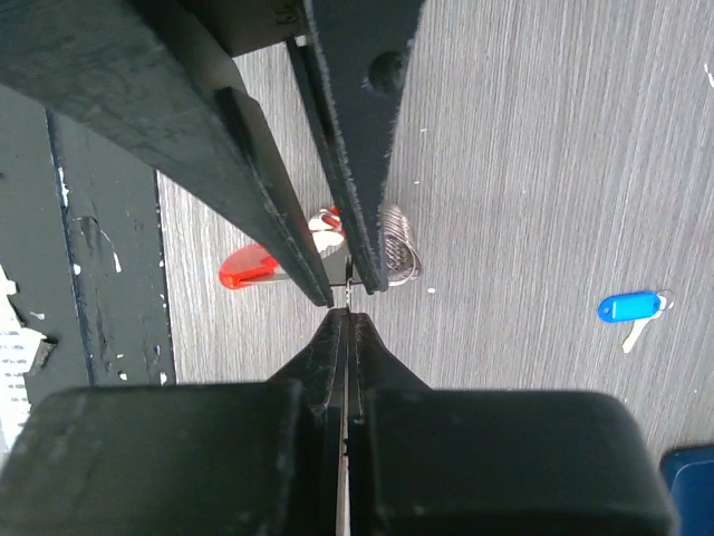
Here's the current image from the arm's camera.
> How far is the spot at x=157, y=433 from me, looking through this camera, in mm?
32
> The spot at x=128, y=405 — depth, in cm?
3.3
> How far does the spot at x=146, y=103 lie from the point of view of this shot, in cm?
6.4
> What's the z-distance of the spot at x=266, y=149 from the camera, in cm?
10.4
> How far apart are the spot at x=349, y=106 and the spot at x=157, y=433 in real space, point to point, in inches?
2.5
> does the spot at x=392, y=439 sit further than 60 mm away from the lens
no
